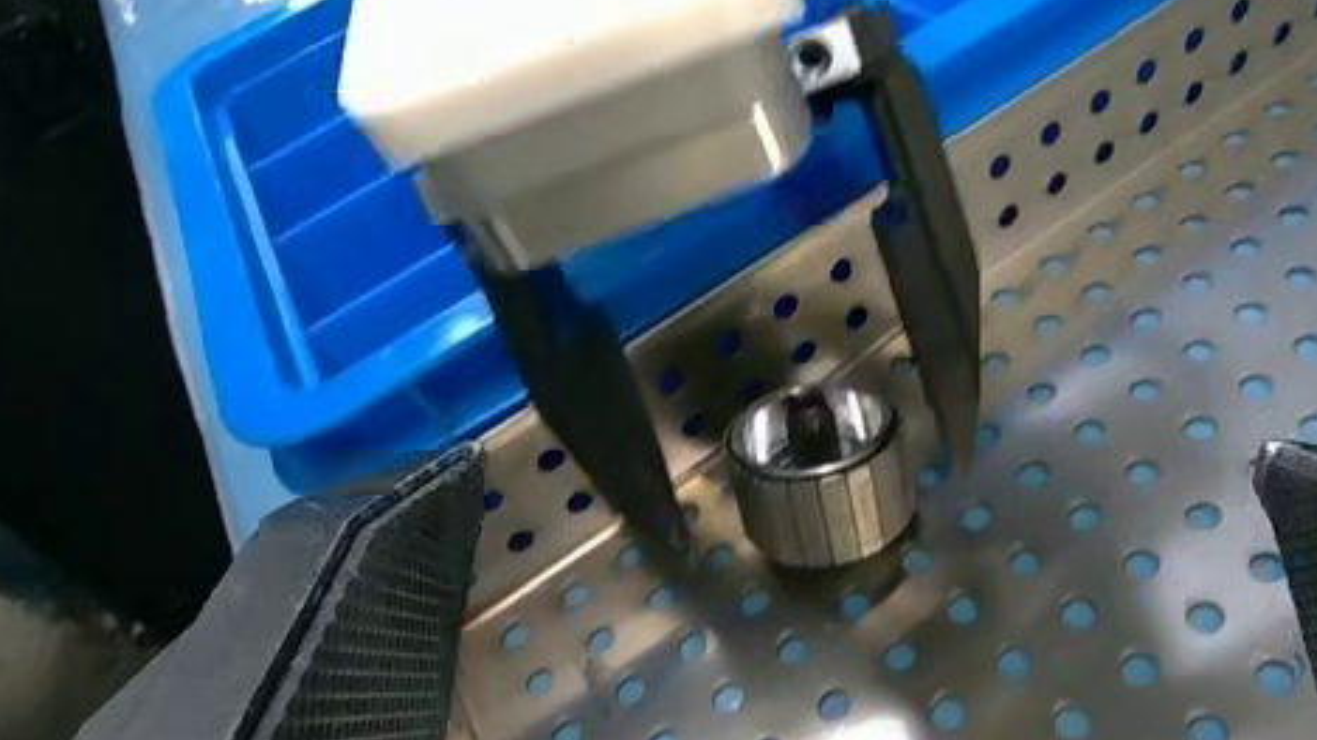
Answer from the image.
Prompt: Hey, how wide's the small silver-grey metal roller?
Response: 32 millimeters

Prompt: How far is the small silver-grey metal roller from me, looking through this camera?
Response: 203 millimeters

